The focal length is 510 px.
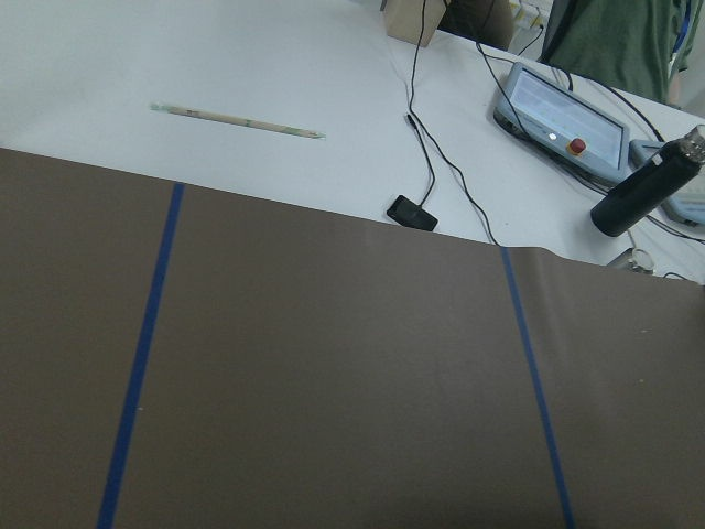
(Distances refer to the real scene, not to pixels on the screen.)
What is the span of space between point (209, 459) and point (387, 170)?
0.537 meters

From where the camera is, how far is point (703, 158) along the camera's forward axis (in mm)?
795

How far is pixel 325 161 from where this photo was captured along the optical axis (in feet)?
2.514

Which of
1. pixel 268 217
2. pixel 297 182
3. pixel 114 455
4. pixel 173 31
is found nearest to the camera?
pixel 114 455

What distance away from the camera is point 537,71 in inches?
45.94

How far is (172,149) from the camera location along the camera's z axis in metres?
0.673

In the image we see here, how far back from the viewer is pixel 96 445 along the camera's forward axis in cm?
37.2

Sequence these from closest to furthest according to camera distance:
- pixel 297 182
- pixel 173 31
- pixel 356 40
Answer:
1. pixel 297 182
2. pixel 173 31
3. pixel 356 40

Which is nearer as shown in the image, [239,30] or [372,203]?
[372,203]

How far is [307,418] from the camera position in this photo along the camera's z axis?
0.439 m

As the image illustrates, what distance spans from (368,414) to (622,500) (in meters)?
0.279

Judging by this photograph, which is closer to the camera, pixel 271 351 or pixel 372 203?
pixel 271 351

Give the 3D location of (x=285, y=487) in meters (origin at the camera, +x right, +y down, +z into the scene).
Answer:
(-0.053, 0.174, 0.403)

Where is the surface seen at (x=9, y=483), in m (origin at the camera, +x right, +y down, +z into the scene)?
(-0.231, 0.146, 0.342)

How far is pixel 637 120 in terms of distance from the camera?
122.7 centimetres

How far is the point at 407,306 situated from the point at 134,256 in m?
0.271

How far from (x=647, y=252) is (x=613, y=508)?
0.499 metres

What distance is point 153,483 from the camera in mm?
373

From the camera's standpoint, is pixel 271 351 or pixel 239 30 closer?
pixel 271 351

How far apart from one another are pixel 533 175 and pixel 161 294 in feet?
2.408

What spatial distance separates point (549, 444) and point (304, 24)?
2.638ft

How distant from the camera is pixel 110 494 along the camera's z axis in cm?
36.0

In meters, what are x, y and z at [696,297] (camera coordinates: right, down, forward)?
(0.499, 0.044, 0.738)
